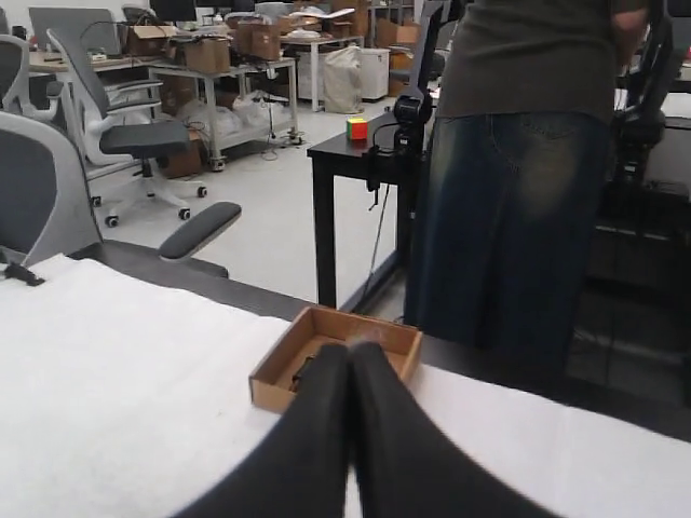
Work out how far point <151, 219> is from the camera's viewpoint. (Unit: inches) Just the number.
109.8
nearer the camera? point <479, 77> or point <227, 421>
point <227, 421>
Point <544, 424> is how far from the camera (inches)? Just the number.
21.7
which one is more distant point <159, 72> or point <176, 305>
point <159, 72>
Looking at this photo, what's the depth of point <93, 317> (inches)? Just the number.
28.0
